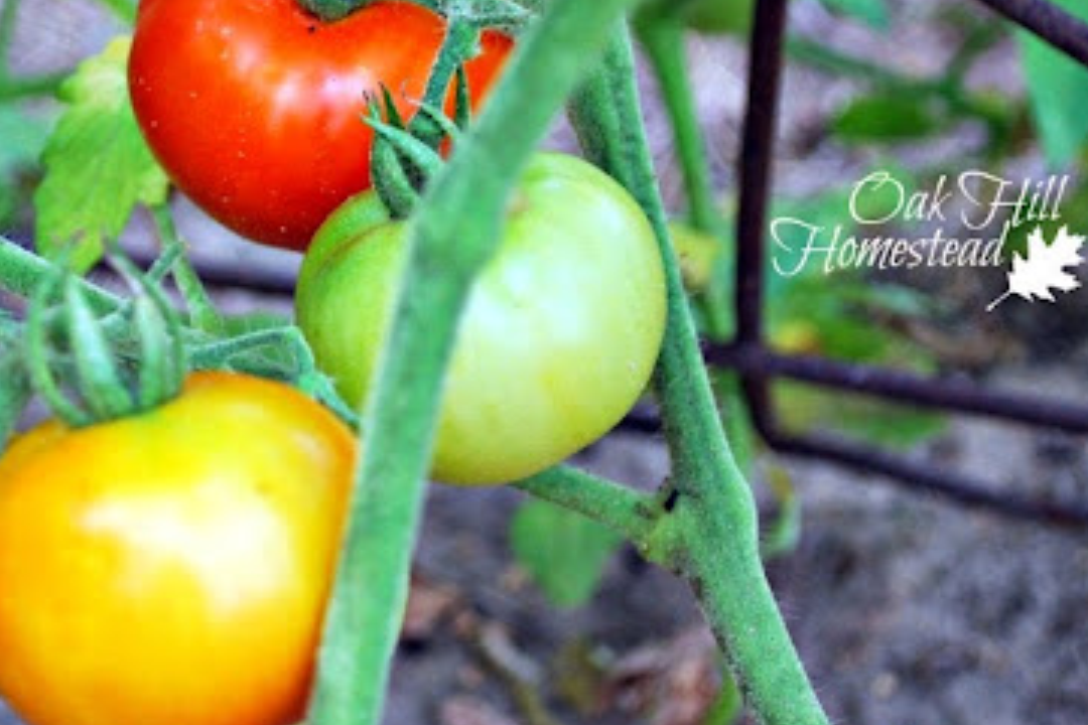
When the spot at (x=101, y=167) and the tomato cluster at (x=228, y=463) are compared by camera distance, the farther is the spot at (x=101, y=167).
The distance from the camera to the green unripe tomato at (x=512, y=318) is 505 mm.
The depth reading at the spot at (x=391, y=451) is 433 mm.
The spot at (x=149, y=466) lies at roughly 449 mm from the camera.
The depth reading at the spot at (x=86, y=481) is 449 mm.
